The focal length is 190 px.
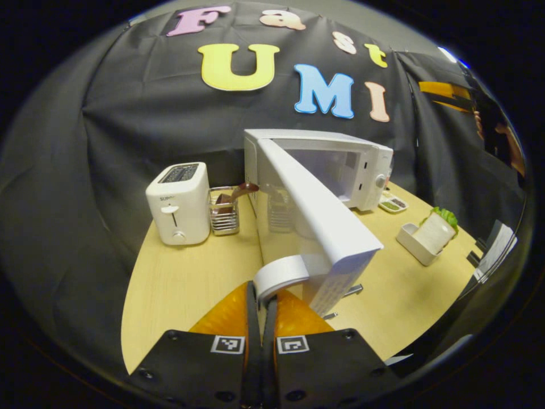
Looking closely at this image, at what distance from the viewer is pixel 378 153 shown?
0.474 metres

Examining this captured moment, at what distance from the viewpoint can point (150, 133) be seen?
524 mm

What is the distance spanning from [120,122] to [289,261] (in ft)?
2.572

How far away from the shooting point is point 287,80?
2.039ft

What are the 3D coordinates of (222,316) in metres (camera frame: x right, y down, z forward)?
(-0.028, 0.075, 0.086)

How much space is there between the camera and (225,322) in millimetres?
79

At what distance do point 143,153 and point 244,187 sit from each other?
49.9cm

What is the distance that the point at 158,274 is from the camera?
31.4 centimetres

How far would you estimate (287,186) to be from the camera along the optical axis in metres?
0.160

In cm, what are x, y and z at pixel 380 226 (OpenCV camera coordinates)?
(36.6, 8.3, 53.4)

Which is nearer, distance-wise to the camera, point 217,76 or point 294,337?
point 294,337

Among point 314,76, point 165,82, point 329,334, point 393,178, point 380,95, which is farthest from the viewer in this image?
point 393,178

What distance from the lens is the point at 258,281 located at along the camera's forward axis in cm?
12.0

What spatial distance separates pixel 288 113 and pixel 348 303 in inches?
31.94

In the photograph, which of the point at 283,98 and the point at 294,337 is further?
the point at 283,98

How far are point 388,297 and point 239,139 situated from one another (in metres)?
0.756

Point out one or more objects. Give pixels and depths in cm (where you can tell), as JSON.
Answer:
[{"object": "wooden table", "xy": [180, 284], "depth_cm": 30.4}, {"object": "microwave oven", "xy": [344, 168], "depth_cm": 59.8}, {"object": "white tray", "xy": [413, 245]}, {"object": "white toaster", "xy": [177, 203], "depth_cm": 35.2}, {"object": "small divided dish", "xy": [392, 203], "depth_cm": 67.3}, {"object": "door", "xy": [319, 218], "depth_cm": 11.1}]

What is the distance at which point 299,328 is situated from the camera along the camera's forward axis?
0.076 metres
